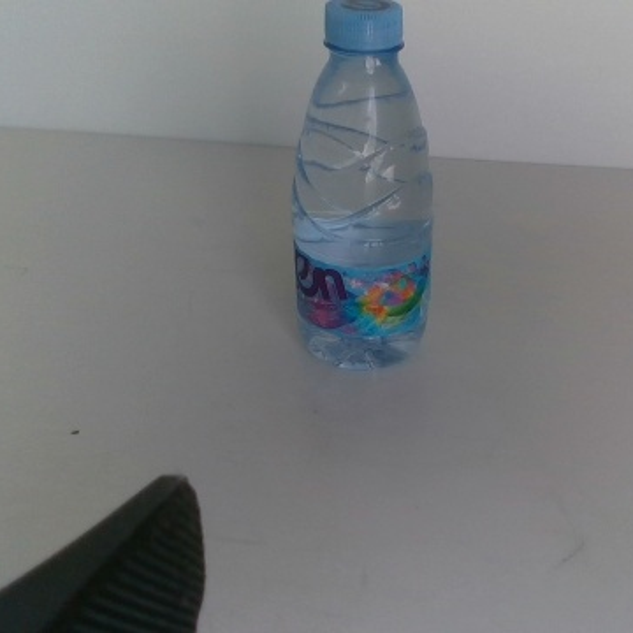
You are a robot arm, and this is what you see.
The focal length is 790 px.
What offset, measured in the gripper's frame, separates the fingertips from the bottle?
left 2.4 centimetres, up 1.3 centimetres and forward 23.6 centimetres
